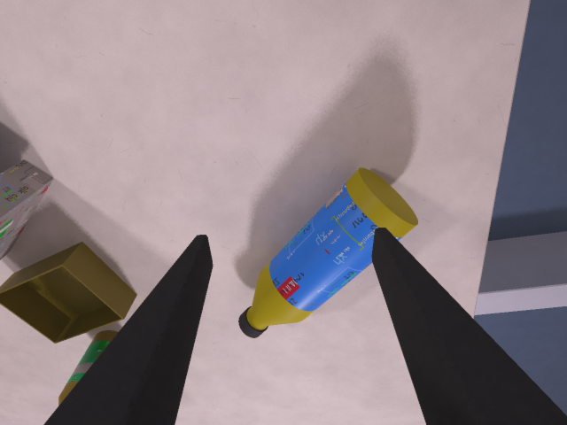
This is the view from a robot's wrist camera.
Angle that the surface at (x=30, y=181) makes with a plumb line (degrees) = 0°
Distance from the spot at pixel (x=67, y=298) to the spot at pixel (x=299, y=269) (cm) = 29.3 centimetres
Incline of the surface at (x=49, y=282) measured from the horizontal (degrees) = 0°
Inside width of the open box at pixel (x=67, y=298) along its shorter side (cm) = 8.2 centimetres
